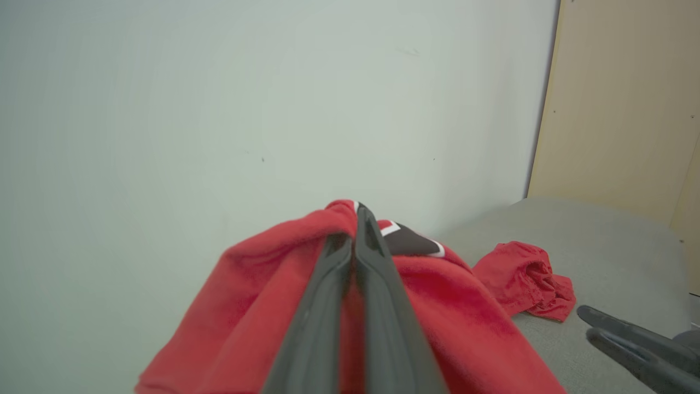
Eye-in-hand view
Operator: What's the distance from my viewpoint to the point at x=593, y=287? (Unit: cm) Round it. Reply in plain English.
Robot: 51cm from the camera.
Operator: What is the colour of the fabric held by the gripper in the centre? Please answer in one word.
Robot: Red
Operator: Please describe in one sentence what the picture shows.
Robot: A gripper holds up a piece of cloth in front of a pale wall, with another crumpled cloth lying on a grey surface and a second gripper partly visible at the lower right.
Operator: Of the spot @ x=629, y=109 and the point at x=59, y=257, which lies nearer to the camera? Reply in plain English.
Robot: The point at x=59, y=257, it seems.
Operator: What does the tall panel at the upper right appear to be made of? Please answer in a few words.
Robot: Light wood or wood-like board
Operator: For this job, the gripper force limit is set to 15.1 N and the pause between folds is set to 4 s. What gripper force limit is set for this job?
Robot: The gripper force limit is set to 15.1 N.
